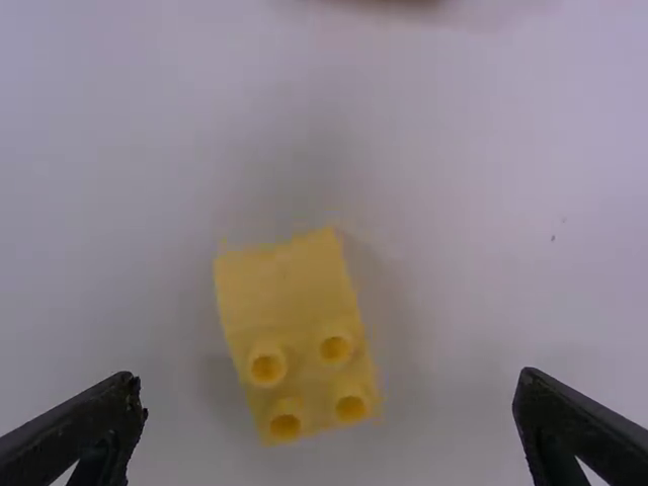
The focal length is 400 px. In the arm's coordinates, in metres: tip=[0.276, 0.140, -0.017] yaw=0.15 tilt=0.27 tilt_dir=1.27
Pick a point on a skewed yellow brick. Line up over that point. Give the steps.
Skewed yellow brick: at (296, 315)
Going straight down, the gripper lands at: (328, 393)
Gap right in the image ≈ -0.007 m
Gap up in the image ≈ 0.021 m
Image right, in the arm's axes = (cos(yaw), sin(yaw)) = (cos(0.15), sin(0.15)) = (0.989, 0.149)
Image up, in the arm's axes = (-sin(yaw), cos(yaw)) = (-0.149, 0.989)
Move = gap right × image right + gap up × image up = -0.007 × (0.989, 0.149) + 0.021 × (-0.149, 0.989) = (-0.010, 0.020) m
Target = tip + move = (0.276, 0.140) + (-0.010, 0.020) = (0.266, 0.160) m
Distance to move = √((-0.010)² + 0.020²) = 0.022 m
Lined up to begin with (within 0.02 m)? 0.022 ≥ 0.02, so no
